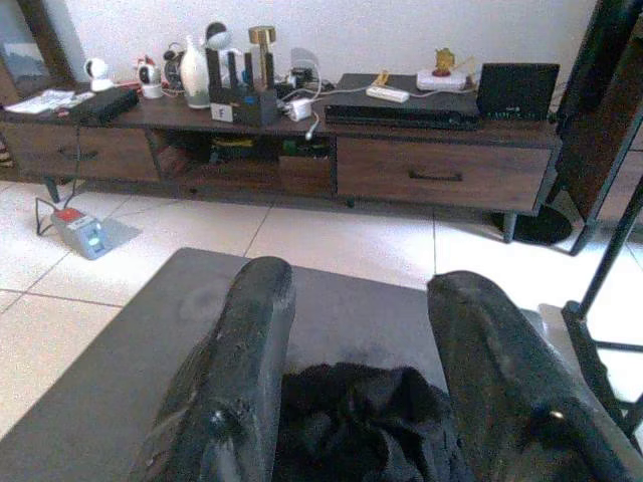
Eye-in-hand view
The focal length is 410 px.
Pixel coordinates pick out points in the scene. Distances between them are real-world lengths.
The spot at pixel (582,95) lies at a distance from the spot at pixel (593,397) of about 114.6 centimetres.
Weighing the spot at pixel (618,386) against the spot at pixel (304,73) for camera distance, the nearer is the spot at pixel (618,386).
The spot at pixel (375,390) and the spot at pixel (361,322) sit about 19.4 centimetres from each other.
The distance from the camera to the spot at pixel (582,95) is 97.1 centimetres.
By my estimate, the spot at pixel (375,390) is 31.3 centimetres from the camera.
